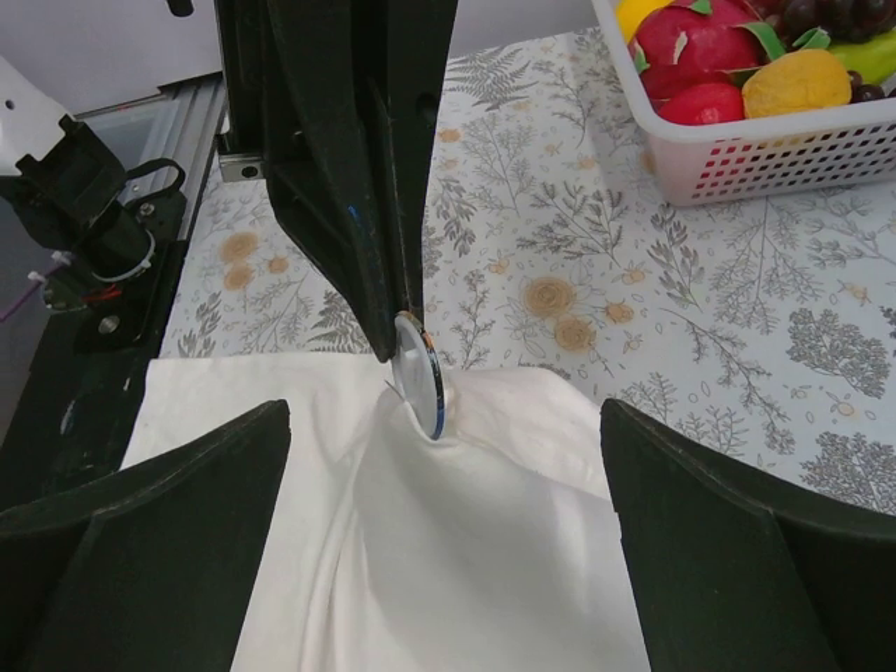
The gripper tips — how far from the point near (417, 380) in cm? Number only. 2.5
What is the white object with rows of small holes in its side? It is a plastic basket holding colourful fruit or fruit-like items.
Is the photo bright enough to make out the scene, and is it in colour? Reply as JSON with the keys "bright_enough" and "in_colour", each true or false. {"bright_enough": true, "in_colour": true}
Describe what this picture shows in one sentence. A robot's wrist camera looks down at a table with a leaf-and-flower patterned covering, where a black robotic gripper is at a white cloth.
